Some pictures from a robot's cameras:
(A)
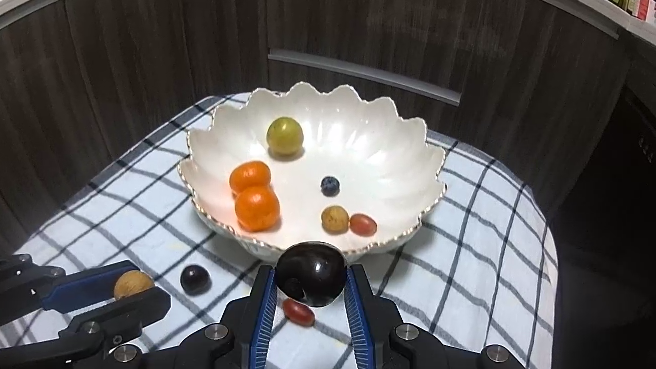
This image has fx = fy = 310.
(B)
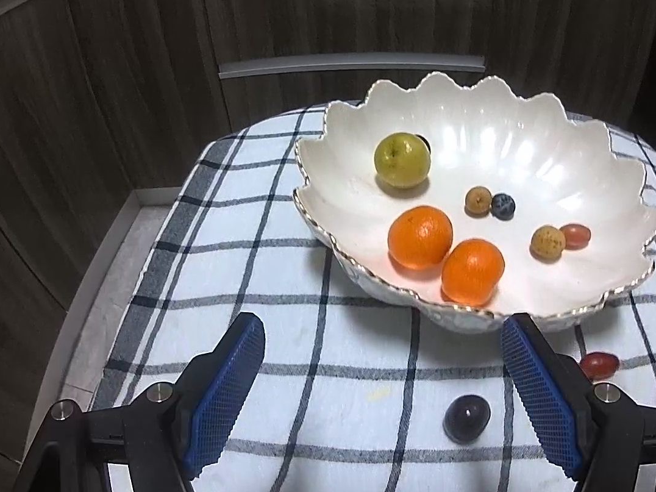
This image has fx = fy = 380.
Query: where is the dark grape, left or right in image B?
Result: Right
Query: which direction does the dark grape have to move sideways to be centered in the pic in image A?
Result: Right
